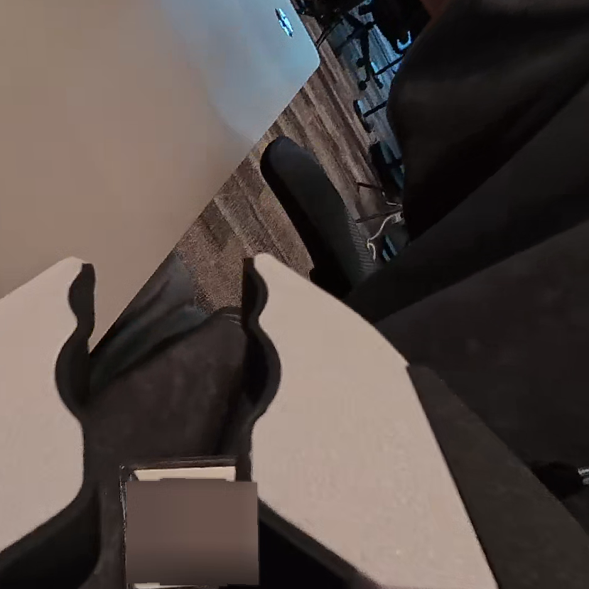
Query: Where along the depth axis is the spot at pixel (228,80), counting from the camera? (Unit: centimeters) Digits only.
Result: 44.5
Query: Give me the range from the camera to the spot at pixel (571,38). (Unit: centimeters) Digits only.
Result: 38.9
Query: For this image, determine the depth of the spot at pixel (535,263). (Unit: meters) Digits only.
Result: 0.338
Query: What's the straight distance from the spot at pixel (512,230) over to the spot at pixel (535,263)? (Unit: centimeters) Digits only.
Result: 3.9
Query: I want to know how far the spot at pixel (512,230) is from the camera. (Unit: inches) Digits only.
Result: 14.6
